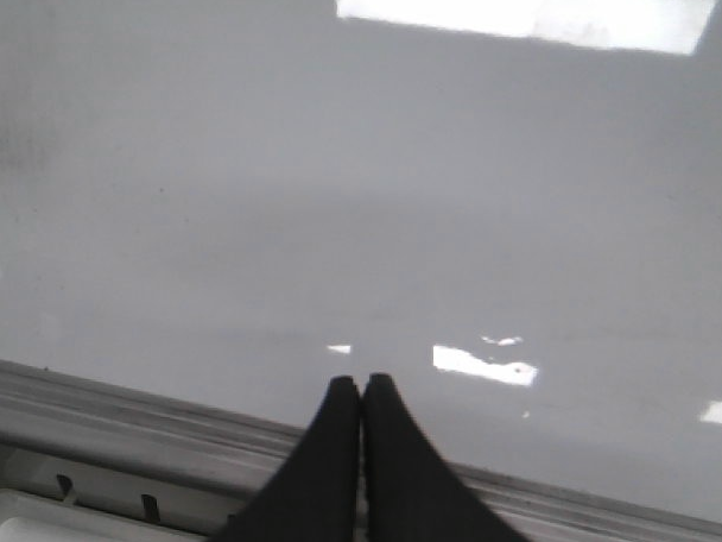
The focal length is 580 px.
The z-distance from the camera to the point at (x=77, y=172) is 165 millimeters.
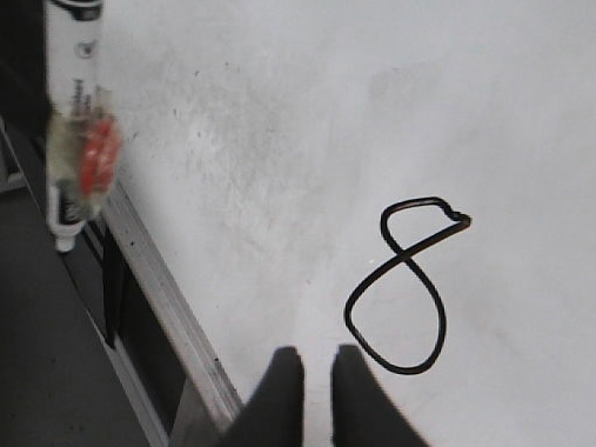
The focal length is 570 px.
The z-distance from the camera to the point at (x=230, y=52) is 352 millimeters.
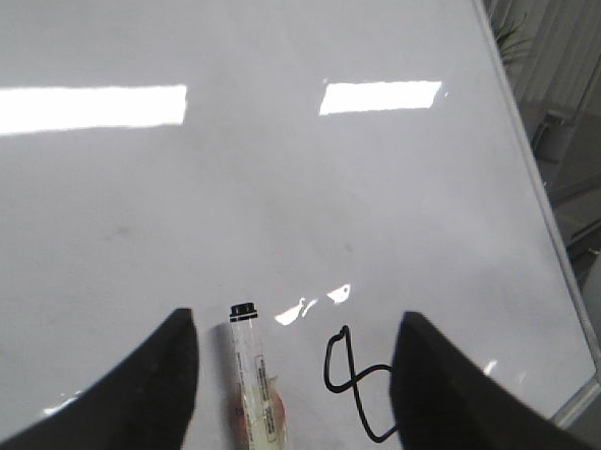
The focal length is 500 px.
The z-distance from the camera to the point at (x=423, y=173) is 448 millimeters.
